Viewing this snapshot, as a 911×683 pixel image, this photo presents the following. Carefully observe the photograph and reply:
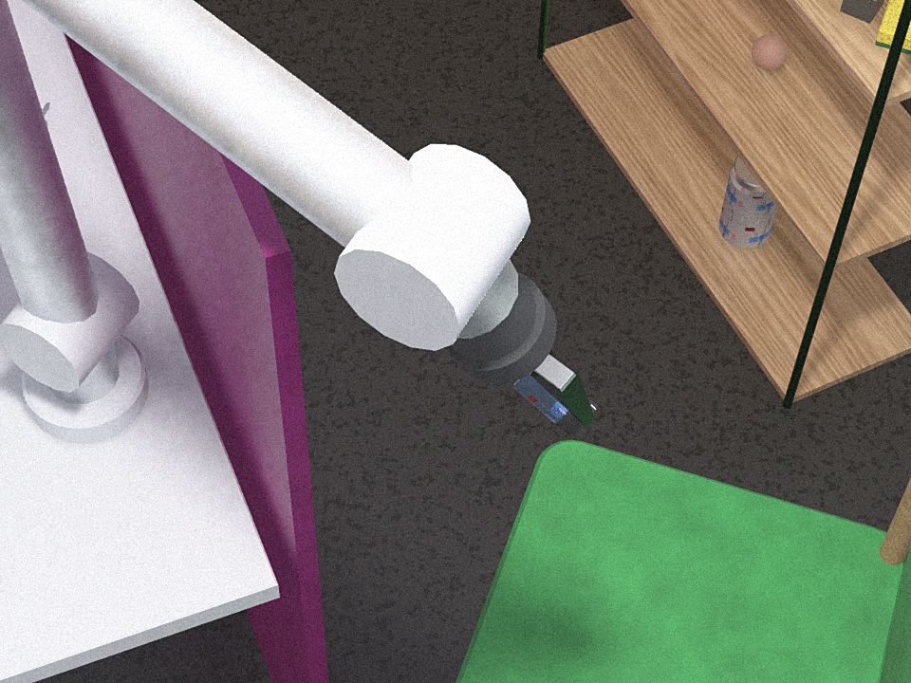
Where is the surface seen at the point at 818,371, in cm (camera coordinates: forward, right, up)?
(268.2, 52.7, -4.3)

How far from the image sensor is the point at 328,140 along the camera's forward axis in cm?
123.3

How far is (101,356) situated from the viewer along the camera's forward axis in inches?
70.22

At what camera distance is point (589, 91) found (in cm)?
298.7

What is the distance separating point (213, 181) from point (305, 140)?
0.276 metres

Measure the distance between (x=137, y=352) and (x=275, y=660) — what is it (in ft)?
1.798

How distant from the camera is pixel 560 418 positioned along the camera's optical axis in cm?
145.2

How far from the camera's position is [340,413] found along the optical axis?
8.665ft

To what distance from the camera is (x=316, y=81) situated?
3008 mm

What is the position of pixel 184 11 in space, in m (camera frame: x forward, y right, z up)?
(1.266, -0.186, 0.226)

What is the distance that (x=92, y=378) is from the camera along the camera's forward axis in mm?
1819

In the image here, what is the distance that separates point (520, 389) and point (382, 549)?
1100 millimetres

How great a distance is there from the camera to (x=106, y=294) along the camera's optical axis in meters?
1.768

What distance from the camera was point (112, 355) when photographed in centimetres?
183.2

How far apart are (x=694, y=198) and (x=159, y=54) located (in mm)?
1705

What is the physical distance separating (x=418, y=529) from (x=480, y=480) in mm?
117

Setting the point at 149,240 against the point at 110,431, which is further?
the point at 149,240

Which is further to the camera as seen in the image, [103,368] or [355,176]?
[103,368]

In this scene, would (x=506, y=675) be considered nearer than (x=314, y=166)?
No

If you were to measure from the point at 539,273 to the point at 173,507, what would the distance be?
1083 mm

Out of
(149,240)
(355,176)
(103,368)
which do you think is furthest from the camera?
(149,240)

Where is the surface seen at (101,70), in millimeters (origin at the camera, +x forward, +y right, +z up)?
(2101, -403, 308)

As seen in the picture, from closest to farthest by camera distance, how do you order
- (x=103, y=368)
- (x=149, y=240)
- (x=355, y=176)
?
1. (x=355, y=176)
2. (x=103, y=368)
3. (x=149, y=240)
